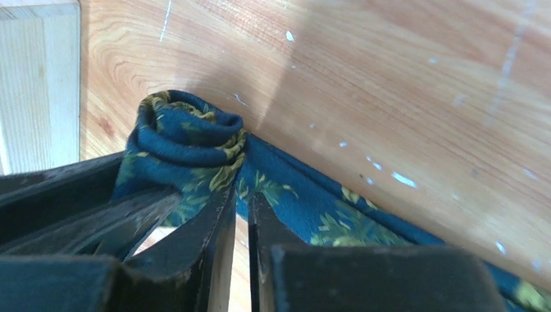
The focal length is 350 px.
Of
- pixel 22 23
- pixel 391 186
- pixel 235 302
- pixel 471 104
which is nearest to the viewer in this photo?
pixel 471 104

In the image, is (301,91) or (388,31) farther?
(301,91)

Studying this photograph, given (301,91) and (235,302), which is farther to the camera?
(235,302)

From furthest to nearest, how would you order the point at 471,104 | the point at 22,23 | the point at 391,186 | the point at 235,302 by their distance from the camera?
1. the point at 235,302
2. the point at 22,23
3. the point at 391,186
4. the point at 471,104

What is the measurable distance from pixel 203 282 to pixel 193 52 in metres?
0.123

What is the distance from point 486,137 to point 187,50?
0.132 meters

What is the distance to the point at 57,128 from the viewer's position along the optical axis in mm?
245

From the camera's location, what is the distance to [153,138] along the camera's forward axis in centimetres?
12.7

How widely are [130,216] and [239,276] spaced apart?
116mm

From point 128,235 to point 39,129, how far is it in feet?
0.520

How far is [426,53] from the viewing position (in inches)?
4.51

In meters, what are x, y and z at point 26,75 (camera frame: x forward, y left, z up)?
(0.202, 0.150, 0.049)

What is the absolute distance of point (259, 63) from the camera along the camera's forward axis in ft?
0.493

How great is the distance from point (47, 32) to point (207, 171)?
0.146m

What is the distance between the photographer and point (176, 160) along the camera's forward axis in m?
0.129

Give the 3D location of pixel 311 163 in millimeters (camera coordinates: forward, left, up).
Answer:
(155, -16, -3)

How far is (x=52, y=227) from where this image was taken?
0.352 ft

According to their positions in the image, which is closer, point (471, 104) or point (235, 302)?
point (471, 104)

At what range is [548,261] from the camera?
11.9 cm

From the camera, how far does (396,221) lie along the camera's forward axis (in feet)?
0.463

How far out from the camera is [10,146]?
221 millimetres

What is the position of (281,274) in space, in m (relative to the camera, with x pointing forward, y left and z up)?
(0.033, -0.001, -0.011)

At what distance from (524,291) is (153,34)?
192 mm
